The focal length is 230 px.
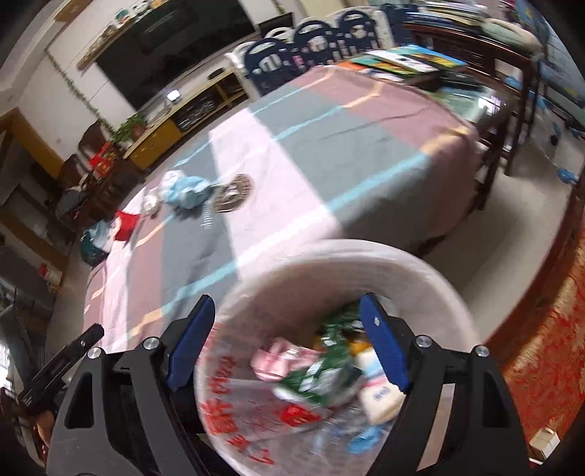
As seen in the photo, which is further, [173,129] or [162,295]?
[173,129]

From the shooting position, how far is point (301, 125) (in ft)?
1.291

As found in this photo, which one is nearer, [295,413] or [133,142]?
[295,413]

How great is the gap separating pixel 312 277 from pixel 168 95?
2.641 meters

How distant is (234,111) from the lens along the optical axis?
1.990 meters

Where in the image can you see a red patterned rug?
(548, 348)

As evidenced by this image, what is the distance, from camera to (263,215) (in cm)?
30.6

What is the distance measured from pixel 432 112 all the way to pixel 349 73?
0.276 meters

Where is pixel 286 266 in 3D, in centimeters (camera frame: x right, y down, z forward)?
(-0.4, 3.0, 23.6)

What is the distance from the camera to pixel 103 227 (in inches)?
19.90

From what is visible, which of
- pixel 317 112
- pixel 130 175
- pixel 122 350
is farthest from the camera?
pixel 130 175

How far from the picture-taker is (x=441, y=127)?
251 millimetres

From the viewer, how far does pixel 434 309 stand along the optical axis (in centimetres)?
17.0

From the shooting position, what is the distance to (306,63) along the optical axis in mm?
1249

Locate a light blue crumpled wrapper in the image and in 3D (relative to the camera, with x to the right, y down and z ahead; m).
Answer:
(187,190), at (-0.188, -0.085, 0.375)

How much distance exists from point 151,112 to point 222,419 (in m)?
2.924

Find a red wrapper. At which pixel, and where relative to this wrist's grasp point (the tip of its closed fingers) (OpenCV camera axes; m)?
(126, 223), offset (-0.420, -0.072, 0.338)

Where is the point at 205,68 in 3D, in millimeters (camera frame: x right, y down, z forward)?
(-968, -1940, 1915)

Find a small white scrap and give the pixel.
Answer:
[151, 203]

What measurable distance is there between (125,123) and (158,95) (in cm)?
51.0

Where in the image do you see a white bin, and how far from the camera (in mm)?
(366, 264), 216 mm

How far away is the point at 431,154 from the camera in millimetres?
241
